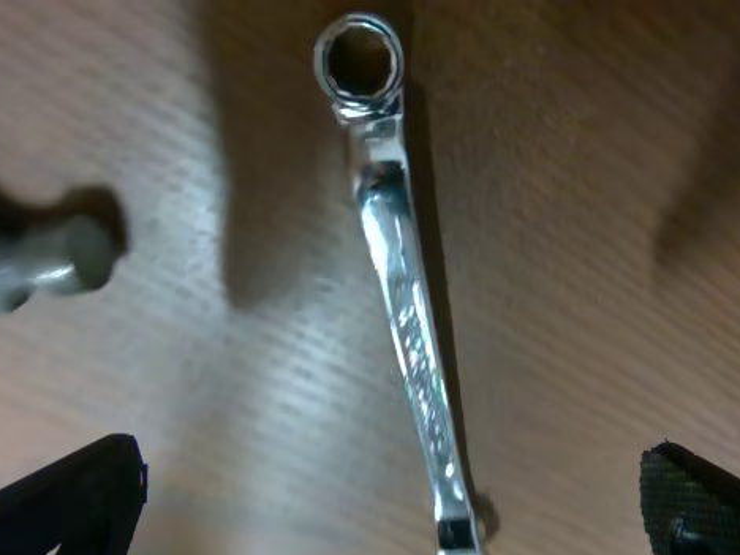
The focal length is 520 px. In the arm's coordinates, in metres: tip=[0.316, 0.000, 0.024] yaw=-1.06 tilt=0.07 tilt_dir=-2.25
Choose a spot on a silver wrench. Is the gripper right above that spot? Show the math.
Silver wrench: at (356, 49)
Going straight down, the gripper lands at: (386, 345)
Error right in the image ≈ -0.006 m
Error up in the image ≈ 0.067 m
Image right, in the arm's axes = (cos(yaw), sin(yaw)) = (cos(-1.06), sin(-1.06)) = (0.489, -0.872)
Image up, in the arm's axes = (-sin(yaw), cos(yaw)) = (0.872, 0.489)
Move = error right × image right + error up × image up = -0.006 × (0.489, -0.872) + 0.067 × (0.872, 0.489) = (0.055, 0.038) m
New position = tip + move = (0.316, 0.000) + (0.055, 0.038) = (0.371, 0.038) m
Length of the move = √(0.055² + 0.038²) = 0.067 m
Lined up (within 0.02 m)? 0.067 ≥ 0.02, so no
